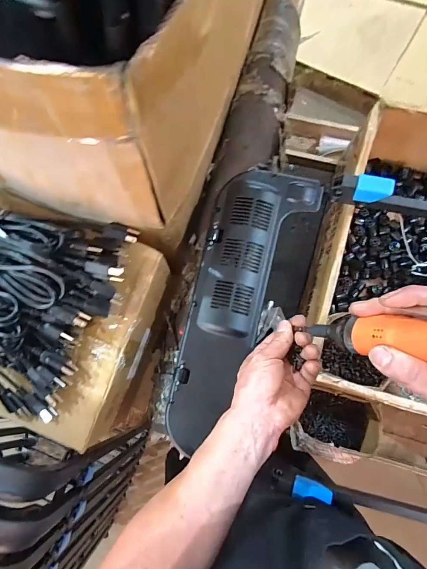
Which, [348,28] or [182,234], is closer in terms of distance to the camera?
[182,234]

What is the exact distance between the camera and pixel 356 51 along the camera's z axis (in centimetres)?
161.5

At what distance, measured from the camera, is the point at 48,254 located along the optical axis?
0.445 m

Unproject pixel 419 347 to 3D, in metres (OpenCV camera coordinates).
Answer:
(0.167, 0.055, 0.286)

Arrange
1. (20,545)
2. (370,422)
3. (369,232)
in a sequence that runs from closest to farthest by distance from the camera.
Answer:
(20,545)
(370,422)
(369,232)

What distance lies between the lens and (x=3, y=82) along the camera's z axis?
0.283 m

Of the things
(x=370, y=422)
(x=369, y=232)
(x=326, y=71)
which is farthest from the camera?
(x=326, y=71)

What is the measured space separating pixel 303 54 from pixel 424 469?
1.614 metres

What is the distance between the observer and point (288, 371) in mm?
424

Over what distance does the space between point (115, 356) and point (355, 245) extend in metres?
0.578

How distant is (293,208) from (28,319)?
456 millimetres

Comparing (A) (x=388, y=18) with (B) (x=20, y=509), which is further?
(A) (x=388, y=18)

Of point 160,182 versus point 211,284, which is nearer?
point 160,182

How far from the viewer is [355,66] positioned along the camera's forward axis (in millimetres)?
1605

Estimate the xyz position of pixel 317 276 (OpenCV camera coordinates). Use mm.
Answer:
(196, -8, 671)

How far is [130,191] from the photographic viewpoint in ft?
1.384

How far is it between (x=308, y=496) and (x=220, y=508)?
6.91 inches

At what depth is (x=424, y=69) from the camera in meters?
1.582

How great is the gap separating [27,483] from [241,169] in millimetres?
603

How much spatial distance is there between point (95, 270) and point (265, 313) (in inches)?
12.04

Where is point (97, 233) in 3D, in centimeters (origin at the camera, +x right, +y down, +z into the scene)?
(-17.9, -7.4, 51.0)

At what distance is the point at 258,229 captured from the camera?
0.562 m

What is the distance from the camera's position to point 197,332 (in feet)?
1.772
